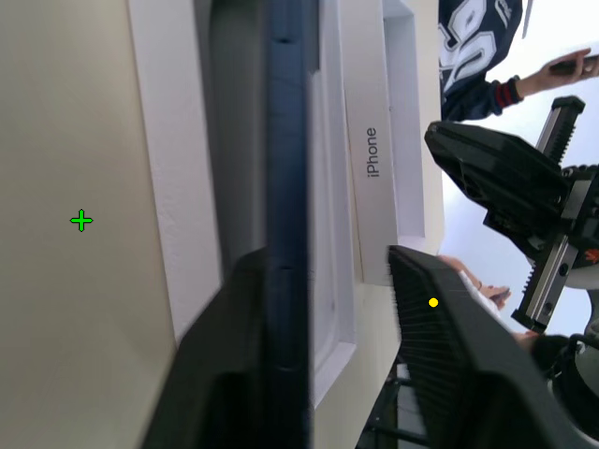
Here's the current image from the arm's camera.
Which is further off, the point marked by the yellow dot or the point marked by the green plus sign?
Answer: My answer is the point marked by the green plus sign.
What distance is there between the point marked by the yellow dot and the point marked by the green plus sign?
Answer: Best guess: 8.3 cm.
